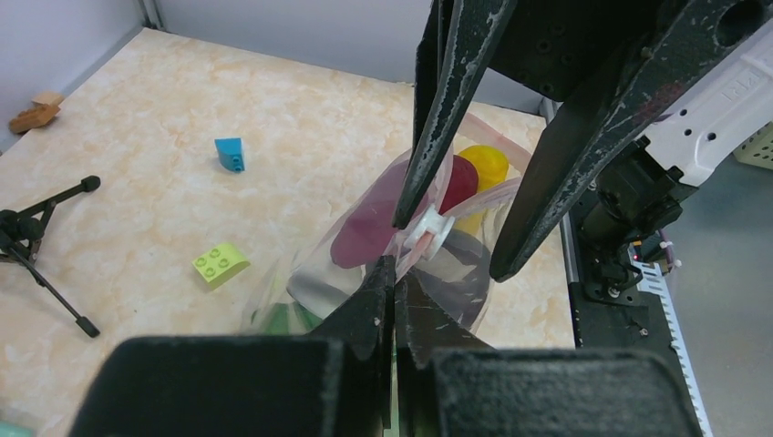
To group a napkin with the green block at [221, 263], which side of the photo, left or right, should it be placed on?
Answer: left
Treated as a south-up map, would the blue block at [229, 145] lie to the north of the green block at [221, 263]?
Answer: no
